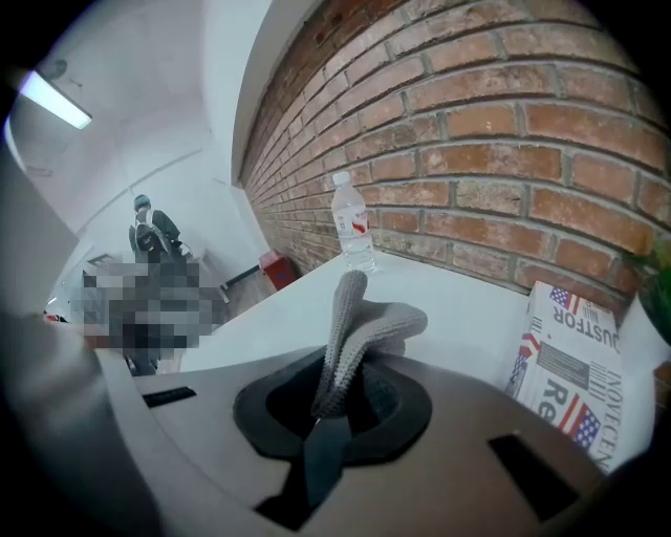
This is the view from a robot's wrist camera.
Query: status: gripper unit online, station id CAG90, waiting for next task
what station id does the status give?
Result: the station id is CAG90.
Query: Camera-to-folded grey cloth @ (363, 326) range, in inches? Return JSON.
Result: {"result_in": 3.8}
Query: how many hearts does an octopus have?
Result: an octopus has three hearts.
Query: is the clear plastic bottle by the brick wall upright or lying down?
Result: upright
Query: Give me the depth of the spot at pixel (228, 241). Use inches. Return JSON.
Result: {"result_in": 86.0}
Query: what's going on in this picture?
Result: a gripper is holding a grey cloth over a white surface next to a brick wall, with a bottle and a printed box nearby and someone in the background.
Query: how far away is the spot at pixel (261, 343) from the camera in this shot
Use inches. Return JSON.
Result: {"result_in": 10.8}
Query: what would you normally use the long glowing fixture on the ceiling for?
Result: lighting up the room
